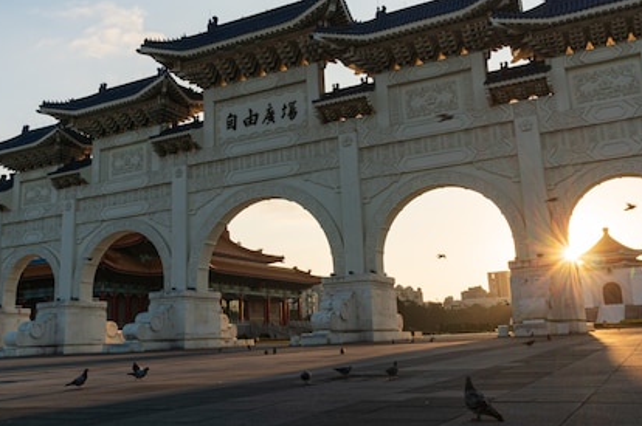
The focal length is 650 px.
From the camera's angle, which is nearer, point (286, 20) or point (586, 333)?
point (586, 333)

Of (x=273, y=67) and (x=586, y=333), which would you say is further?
(x=273, y=67)

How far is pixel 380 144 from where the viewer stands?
2314cm

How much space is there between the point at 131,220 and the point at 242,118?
6876mm

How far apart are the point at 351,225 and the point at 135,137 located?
11524mm

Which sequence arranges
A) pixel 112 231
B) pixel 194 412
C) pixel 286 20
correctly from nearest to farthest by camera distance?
pixel 194 412
pixel 286 20
pixel 112 231

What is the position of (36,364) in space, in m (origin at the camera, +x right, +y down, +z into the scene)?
(-8.08, 4.30, 18.70)

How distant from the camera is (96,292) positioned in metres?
38.2

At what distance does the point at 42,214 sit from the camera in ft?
102

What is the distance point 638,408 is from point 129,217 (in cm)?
2584

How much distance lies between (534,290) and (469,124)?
5.77 metres

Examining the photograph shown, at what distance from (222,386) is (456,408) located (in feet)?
13.2

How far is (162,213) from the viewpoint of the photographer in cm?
2745

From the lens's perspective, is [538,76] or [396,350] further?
[538,76]

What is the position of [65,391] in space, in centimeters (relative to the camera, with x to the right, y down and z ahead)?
(-339, 236, 876)

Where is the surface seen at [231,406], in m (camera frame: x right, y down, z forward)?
(-0.81, 1.76, 6.03)

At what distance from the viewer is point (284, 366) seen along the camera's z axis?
12015 millimetres

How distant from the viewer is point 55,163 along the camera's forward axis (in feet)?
104

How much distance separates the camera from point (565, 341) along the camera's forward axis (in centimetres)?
1611

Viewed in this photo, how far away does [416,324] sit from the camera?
48699 mm

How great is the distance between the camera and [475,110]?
71.7 feet

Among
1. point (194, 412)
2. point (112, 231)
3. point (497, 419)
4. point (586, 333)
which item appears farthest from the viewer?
point (112, 231)

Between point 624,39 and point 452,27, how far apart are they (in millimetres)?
5339
